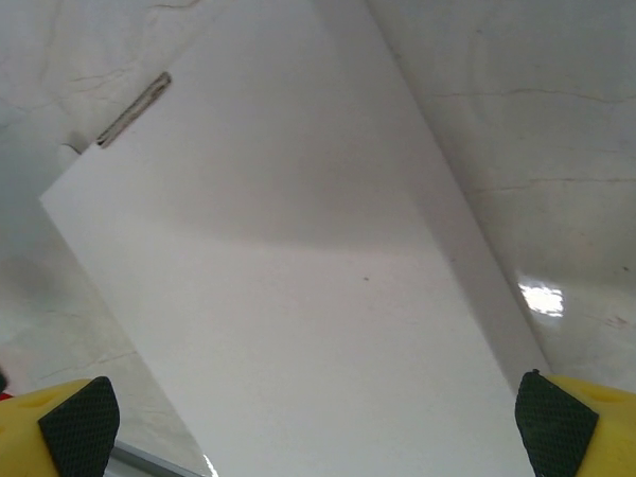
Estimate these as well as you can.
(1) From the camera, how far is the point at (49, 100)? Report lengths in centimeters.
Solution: That's 18.1 cm.
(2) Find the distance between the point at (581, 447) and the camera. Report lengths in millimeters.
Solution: 72 mm, roughly.
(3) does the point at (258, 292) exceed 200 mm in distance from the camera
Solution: no
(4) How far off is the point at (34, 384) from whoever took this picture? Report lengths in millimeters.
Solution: Looks like 295 mm.
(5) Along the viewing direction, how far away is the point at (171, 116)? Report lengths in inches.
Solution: I'd say 4.7 in.
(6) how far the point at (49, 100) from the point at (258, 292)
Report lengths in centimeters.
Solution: roughly 13.6 cm
